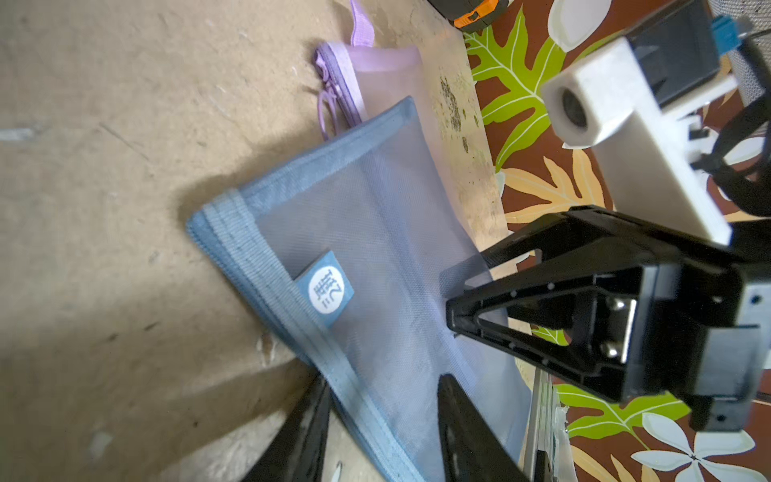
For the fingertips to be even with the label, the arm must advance 19 mm.
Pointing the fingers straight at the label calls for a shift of 21 mm to the left and 27 mm up.
